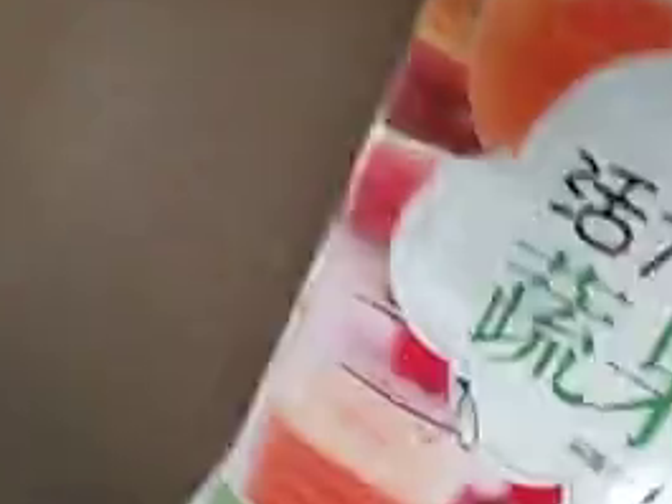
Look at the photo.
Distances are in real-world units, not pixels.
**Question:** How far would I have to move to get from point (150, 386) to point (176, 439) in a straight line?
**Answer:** ~0.020 metres

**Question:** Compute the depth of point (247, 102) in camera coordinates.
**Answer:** ~0.303 metres

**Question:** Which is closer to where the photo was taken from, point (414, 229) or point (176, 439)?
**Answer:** Point (414, 229)

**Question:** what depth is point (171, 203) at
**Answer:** ~0.322 metres

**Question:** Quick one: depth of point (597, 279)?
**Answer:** ~0.206 metres

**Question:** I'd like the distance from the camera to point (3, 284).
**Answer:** ~0.362 metres

